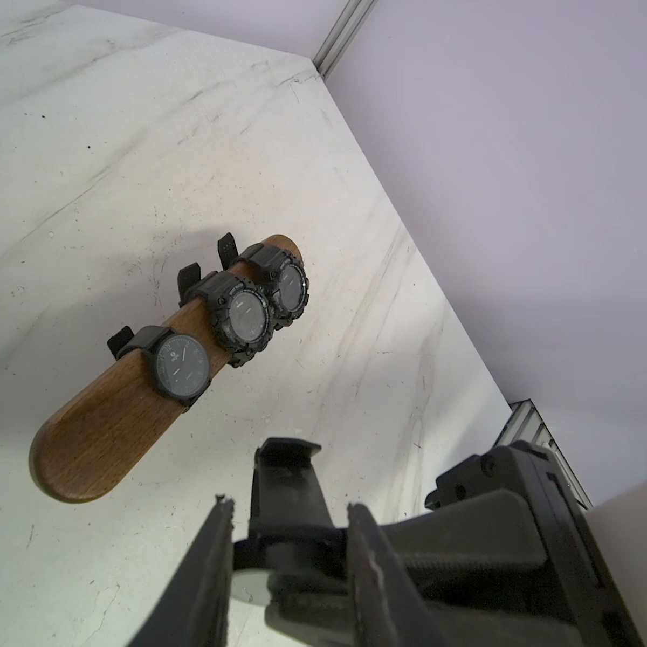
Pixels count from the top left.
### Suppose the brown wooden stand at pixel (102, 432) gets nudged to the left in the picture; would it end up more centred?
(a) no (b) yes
(a)

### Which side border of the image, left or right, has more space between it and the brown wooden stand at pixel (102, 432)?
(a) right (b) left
(a)

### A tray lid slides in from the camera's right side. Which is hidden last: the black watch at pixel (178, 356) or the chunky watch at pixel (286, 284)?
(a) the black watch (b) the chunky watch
(a)

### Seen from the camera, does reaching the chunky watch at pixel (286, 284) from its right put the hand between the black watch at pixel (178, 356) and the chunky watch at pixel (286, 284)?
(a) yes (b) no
(b)

